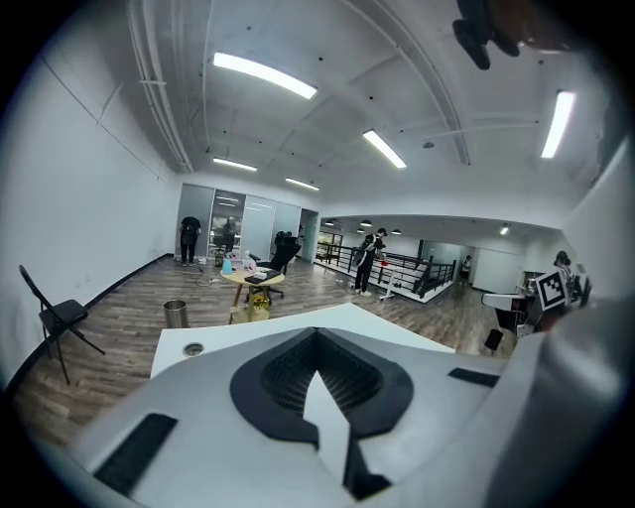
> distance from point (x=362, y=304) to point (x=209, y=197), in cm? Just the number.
543.6
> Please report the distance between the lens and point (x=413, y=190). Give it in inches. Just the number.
130.6
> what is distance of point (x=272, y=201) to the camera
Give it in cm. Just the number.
530.9
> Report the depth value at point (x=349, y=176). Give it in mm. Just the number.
4935
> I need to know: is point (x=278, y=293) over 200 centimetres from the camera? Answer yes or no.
yes
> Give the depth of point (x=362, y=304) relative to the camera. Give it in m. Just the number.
2.821
